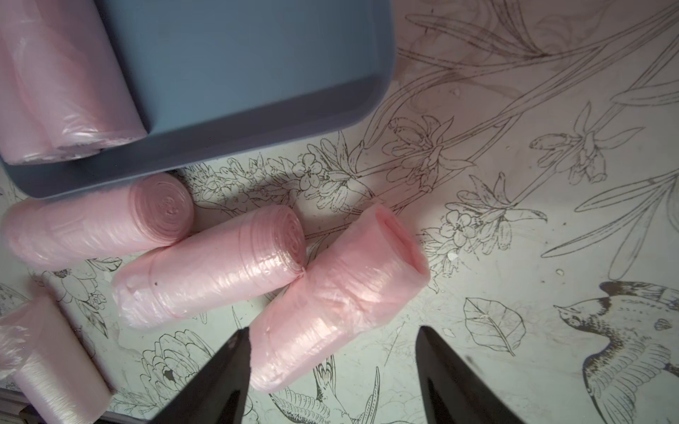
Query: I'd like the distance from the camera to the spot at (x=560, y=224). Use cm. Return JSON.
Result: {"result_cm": 13.8}
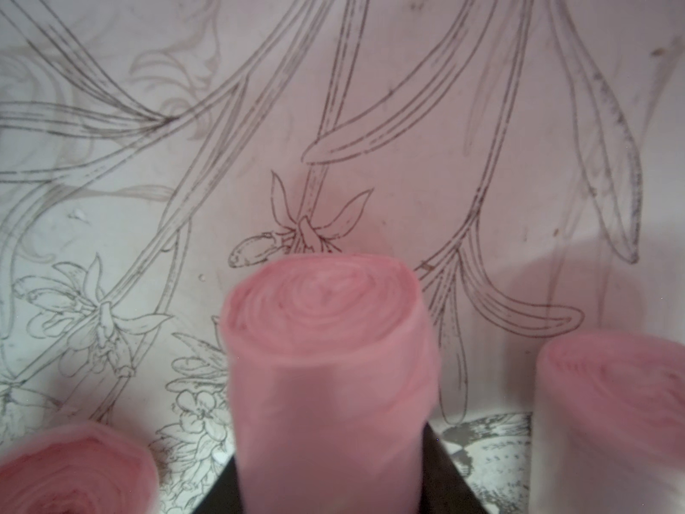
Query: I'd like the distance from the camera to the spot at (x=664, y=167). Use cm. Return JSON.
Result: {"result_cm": 7.8}
